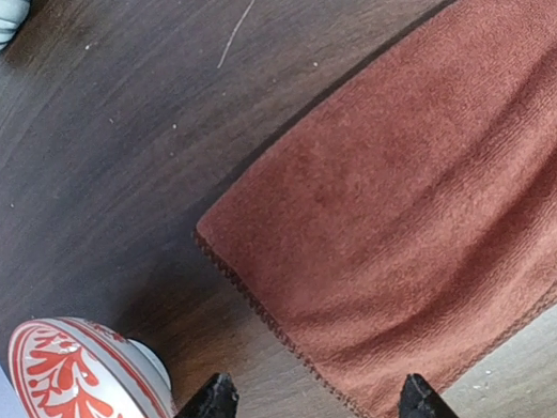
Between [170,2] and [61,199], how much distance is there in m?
0.137

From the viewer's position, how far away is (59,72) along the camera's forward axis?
199mm

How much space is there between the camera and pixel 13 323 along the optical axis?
24.1cm

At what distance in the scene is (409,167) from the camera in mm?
146

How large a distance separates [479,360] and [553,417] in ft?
0.225

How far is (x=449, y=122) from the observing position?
139 mm

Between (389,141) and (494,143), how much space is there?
0.154ft

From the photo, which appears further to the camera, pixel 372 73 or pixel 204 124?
pixel 204 124

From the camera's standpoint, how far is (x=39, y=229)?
0.215 m

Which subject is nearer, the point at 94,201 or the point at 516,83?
the point at 516,83

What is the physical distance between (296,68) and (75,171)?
0.147 metres

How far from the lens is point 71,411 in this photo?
0.182m

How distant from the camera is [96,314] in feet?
0.677

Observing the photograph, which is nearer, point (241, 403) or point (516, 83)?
point (516, 83)

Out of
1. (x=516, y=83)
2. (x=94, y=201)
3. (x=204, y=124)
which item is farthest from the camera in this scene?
(x=94, y=201)

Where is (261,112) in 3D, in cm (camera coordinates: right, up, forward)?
(-0.8, 4.5, 16.3)

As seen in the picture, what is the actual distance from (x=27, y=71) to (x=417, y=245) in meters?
0.280

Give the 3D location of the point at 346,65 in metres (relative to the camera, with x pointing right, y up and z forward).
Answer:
(0.030, 0.064, 0.150)

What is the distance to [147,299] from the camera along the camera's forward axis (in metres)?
0.192

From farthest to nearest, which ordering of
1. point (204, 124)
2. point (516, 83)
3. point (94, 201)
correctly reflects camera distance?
point (94, 201), point (204, 124), point (516, 83)

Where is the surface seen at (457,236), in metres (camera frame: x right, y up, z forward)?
(0.078, -0.012, 0.143)

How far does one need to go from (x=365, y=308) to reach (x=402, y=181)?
6.0 centimetres

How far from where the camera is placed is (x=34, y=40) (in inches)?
8.09
